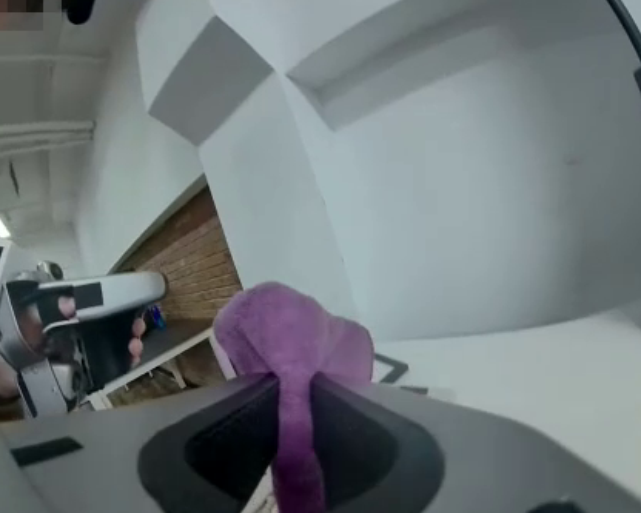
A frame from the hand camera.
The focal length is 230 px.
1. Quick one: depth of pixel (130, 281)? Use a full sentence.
Pixel (130, 281) appears at a camera distance of 15.0 centimeters.
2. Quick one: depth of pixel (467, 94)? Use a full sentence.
Pixel (467, 94) appears at a camera distance of 46.4 centimeters.
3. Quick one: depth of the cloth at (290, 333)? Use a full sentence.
The cloth at (290, 333) appears at a camera distance of 10.2 centimeters.
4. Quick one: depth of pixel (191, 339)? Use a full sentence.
Pixel (191, 339) appears at a camera distance of 112.7 centimeters.
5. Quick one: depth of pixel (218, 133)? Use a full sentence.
Pixel (218, 133) appears at a camera distance of 64.3 centimeters.
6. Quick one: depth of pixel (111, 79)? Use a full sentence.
Pixel (111, 79) appears at a camera distance of 112.3 centimeters.
